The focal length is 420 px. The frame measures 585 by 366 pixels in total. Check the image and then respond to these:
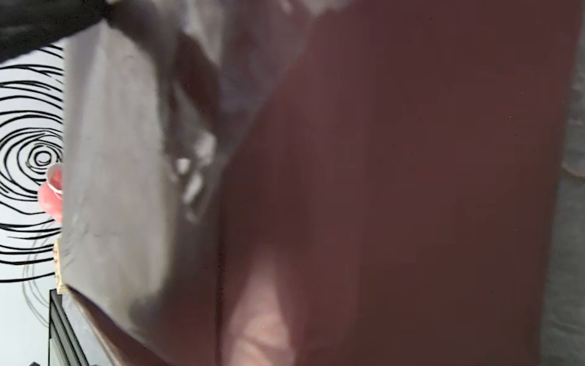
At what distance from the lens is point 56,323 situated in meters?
0.67

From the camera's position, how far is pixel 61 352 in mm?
639

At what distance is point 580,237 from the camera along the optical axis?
8.5 cm

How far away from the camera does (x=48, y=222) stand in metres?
0.69

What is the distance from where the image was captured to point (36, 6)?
10.3 centimetres

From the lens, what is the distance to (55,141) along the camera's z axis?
68.2 centimetres

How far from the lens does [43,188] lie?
1.718 feet

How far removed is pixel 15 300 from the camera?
694 millimetres
